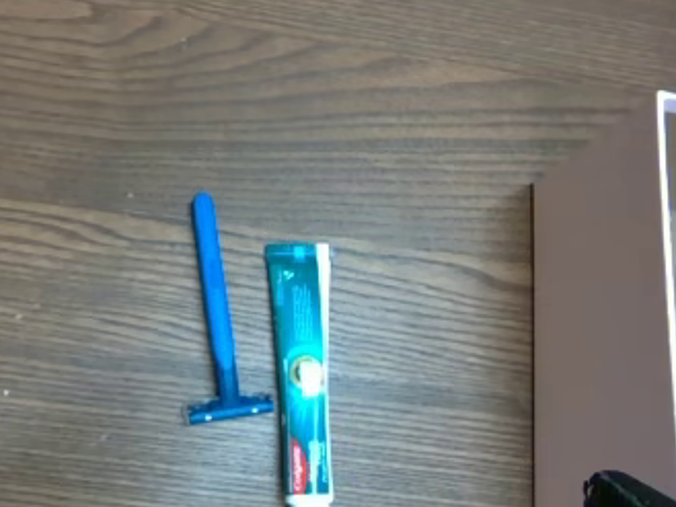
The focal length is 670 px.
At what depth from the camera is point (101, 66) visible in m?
0.350

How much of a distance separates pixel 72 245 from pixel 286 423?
0.446 feet

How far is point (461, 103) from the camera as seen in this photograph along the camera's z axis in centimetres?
40.0

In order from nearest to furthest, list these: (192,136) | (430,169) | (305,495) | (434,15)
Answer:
1. (305,495)
2. (192,136)
3. (430,169)
4. (434,15)

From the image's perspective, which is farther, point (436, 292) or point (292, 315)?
point (436, 292)

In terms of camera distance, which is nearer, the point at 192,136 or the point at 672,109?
the point at 672,109

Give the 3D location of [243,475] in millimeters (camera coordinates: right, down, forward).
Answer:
(-45, 104, 307)

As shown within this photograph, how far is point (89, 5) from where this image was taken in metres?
0.359

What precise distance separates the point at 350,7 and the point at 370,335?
7.76 inches

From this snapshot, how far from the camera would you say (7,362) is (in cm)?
29.4

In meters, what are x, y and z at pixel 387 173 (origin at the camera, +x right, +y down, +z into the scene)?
(0.026, -0.044, 0.374)

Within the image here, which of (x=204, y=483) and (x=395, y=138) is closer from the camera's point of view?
(x=204, y=483)

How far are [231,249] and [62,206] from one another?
0.288 feet

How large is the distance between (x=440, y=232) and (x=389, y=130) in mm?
65

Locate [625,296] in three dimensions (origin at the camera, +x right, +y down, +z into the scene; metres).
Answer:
(0.120, 0.018, 0.296)

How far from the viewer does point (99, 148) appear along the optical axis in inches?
13.24

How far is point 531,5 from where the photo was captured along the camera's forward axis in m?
0.435

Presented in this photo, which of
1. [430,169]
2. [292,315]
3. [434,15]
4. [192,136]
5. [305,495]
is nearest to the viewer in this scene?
[305,495]

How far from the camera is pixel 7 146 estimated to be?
0.324 meters

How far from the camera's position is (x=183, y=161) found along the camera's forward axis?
346 millimetres

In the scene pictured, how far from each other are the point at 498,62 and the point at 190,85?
0.186 m

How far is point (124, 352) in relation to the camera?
31.0 cm

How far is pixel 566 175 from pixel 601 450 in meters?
0.138
